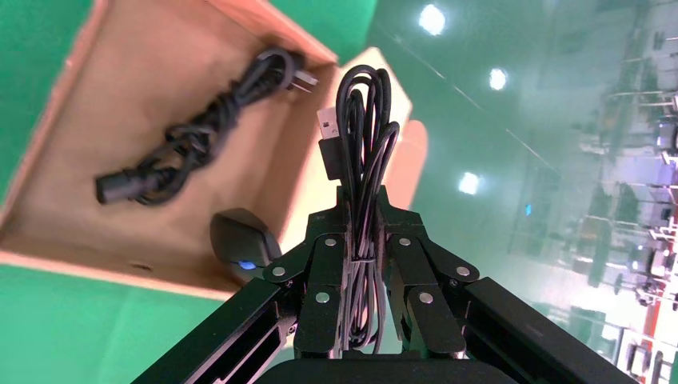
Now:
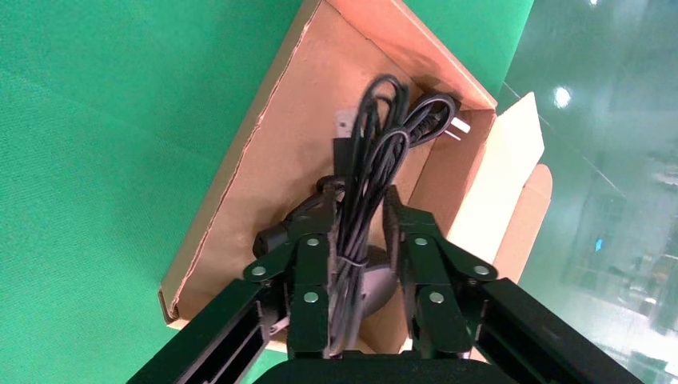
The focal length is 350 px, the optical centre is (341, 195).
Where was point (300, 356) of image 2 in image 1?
on the gripper
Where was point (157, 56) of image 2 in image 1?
out of view
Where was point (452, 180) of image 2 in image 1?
[305, 129]
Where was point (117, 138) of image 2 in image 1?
out of view
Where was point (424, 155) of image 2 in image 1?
[280, 109]
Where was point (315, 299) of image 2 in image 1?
on the gripper
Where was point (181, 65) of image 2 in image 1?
out of view
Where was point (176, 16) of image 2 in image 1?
out of view
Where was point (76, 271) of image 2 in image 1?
out of view
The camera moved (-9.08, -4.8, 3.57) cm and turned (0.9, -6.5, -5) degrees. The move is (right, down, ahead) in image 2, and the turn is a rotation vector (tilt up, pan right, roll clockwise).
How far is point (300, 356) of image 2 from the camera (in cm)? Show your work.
In image 1: it moves with the camera, so can't triangulate
Depth by eye ≈ 7.2 cm
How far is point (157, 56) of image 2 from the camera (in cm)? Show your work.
In image 1: out of view, so can't triangulate
Depth by eye ≈ 20.9 cm
